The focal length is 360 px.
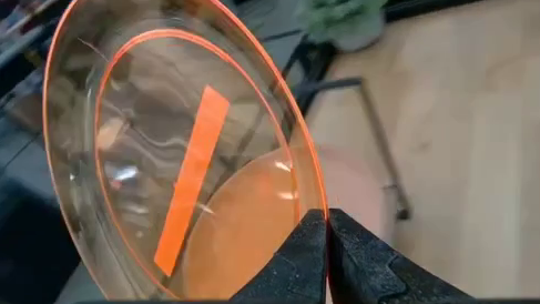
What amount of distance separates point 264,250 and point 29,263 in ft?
7.778

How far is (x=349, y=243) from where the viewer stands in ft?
0.261

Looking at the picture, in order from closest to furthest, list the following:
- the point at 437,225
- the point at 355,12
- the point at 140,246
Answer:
the point at 140,246 → the point at 437,225 → the point at 355,12

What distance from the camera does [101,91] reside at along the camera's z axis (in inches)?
6.96

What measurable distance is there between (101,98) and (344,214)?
135mm

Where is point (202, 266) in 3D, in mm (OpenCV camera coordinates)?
(-30, 52, 161)

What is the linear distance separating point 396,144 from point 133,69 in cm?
34.9

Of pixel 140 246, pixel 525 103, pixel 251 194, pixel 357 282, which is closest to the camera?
pixel 357 282

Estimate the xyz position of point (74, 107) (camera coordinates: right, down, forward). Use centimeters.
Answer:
(-9.4, -2.1, 18.0)

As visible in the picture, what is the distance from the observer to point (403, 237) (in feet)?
1.146

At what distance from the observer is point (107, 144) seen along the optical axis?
0.183m

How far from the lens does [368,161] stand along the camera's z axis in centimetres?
44.1

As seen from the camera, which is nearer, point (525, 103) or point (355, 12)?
point (525, 103)

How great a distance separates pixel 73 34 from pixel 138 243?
10.0cm

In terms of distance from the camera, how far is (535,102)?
37.8 centimetres

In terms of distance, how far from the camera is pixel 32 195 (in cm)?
206.1

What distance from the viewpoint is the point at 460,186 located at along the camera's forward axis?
35.6cm

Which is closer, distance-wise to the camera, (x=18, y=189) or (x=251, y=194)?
(x=251, y=194)

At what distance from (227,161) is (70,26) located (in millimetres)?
89

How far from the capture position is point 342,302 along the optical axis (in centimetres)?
8.2

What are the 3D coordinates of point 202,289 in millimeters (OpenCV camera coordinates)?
(-30, 61, 159)

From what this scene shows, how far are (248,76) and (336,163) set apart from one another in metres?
0.201

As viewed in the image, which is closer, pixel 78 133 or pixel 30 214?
pixel 78 133
